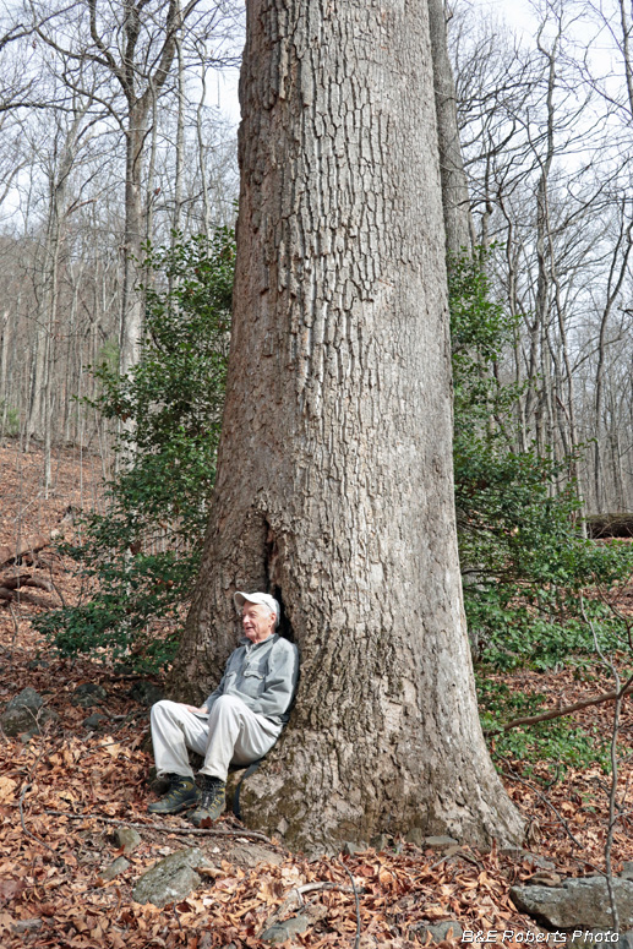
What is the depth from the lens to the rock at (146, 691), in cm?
516.8
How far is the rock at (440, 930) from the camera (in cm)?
285.7
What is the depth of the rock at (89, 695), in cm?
515.0
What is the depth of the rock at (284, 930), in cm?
271.9
